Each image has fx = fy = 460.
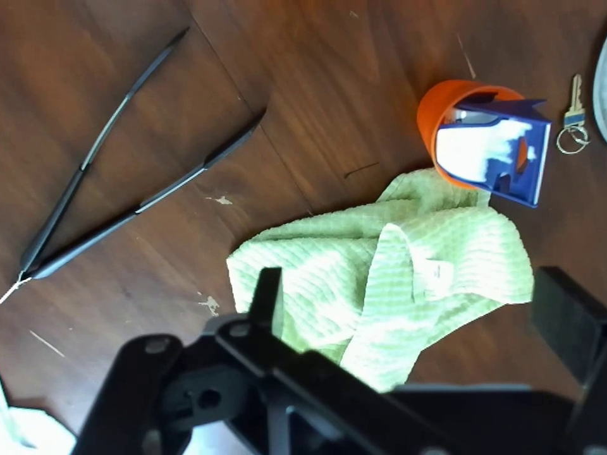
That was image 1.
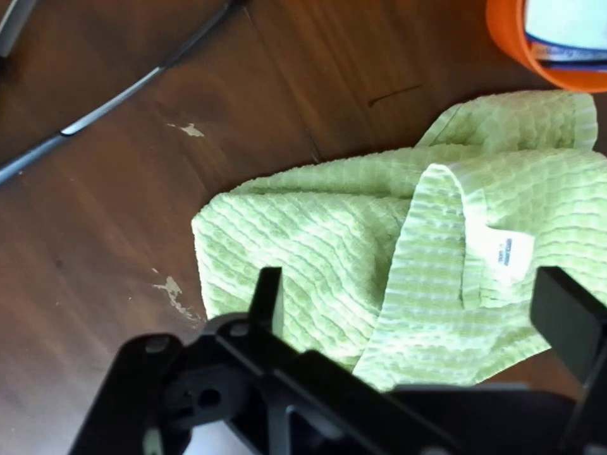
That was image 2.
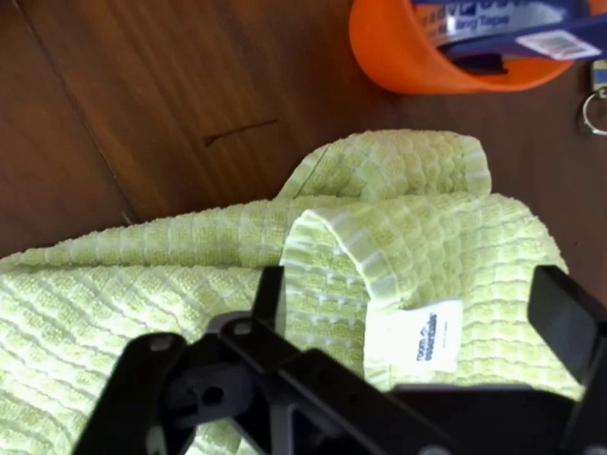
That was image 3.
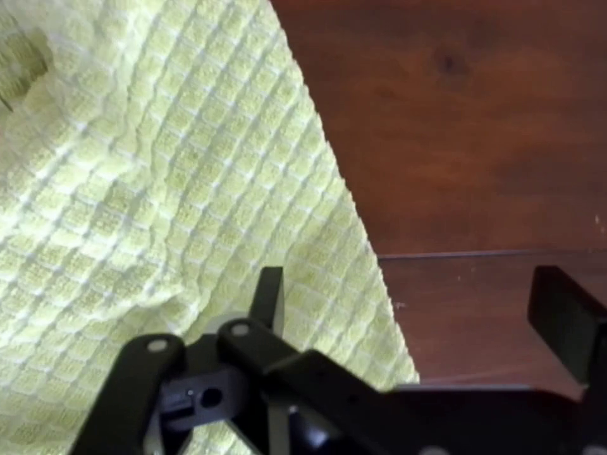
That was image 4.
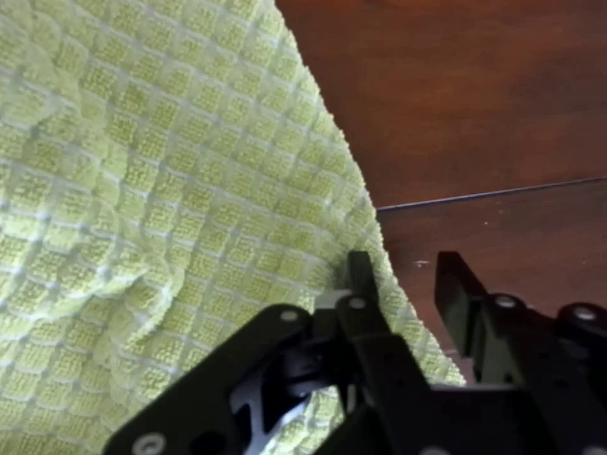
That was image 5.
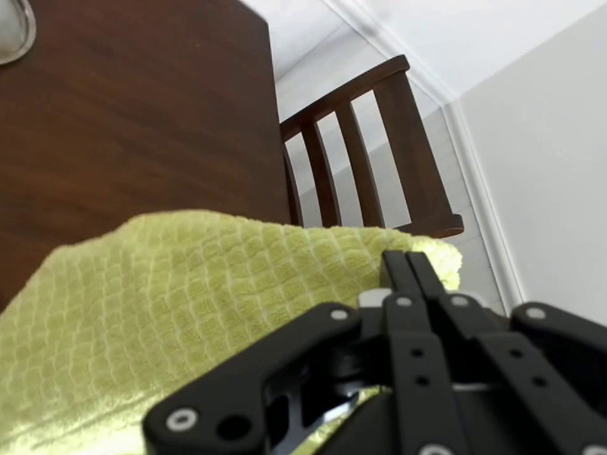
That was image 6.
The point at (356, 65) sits 132.7 centimetres from the camera.
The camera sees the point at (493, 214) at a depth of 133.3 centimetres.
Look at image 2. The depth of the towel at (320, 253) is 29.2 centimetres.
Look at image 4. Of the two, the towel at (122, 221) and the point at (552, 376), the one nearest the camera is the towel at (122, 221).
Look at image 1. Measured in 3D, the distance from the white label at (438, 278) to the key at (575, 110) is 20.0 centimetres.
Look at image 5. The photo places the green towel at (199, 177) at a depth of 15.1 centimetres.
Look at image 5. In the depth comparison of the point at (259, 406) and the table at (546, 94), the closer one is the point at (259, 406).
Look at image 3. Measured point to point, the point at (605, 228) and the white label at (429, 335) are 16.8 centimetres apart.
